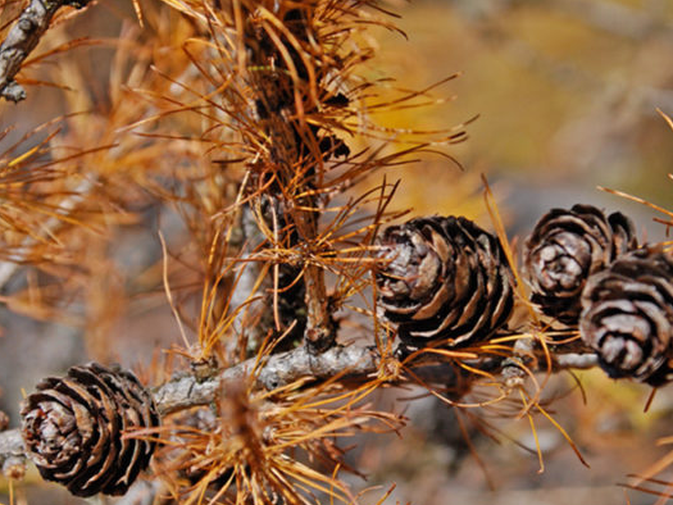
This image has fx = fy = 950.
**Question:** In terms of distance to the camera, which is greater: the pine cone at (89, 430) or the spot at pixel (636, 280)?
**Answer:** pine cone at (89, 430)

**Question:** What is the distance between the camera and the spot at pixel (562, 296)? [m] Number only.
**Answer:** 0.170

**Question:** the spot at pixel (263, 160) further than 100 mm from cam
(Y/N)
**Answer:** Y

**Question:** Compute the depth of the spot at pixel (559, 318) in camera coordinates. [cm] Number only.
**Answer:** 17.5

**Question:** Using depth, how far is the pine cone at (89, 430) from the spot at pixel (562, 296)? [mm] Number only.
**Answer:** 90

